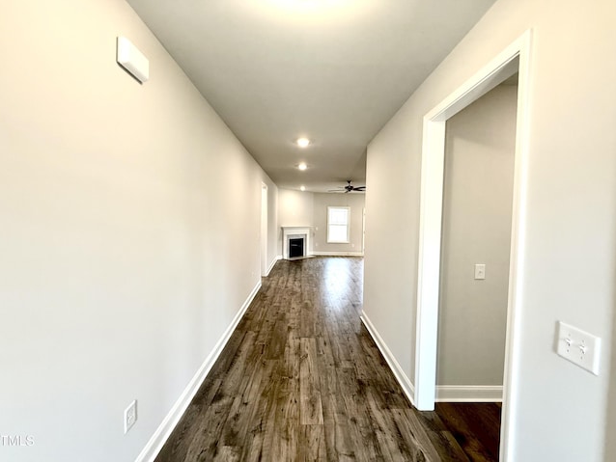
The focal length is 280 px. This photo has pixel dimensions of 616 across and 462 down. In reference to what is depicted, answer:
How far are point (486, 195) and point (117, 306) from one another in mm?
2460

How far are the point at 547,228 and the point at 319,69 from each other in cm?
162

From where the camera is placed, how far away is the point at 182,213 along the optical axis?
1996mm

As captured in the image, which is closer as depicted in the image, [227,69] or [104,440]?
[104,440]

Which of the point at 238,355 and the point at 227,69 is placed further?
the point at 238,355

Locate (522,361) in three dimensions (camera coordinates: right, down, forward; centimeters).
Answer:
(84, 51, 110)

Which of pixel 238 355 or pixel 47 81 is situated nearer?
pixel 47 81

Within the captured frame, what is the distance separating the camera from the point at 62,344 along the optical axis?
3.32ft

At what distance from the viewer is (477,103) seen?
2.09 m

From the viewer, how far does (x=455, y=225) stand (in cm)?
213

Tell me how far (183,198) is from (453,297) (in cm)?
215

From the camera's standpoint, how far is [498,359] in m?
2.20

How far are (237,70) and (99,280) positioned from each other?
5.13ft

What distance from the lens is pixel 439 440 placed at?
1.82 metres

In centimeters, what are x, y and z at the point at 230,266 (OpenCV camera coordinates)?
(-93, 43, 337)

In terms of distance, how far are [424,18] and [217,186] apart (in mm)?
2145

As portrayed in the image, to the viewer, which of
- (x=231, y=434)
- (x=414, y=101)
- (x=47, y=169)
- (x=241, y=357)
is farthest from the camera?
(x=241, y=357)

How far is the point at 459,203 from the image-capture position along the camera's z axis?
2127mm

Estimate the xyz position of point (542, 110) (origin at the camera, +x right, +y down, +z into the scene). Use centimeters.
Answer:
(85, -44, 102)

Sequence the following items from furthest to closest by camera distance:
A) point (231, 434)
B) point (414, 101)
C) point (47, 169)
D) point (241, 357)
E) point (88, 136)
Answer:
point (241, 357), point (414, 101), point (231, 434), point (88, 136), point (47, 169)

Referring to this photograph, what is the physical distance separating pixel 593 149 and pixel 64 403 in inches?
77.1

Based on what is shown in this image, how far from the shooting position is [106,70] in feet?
3.99

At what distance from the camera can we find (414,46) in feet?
5.42
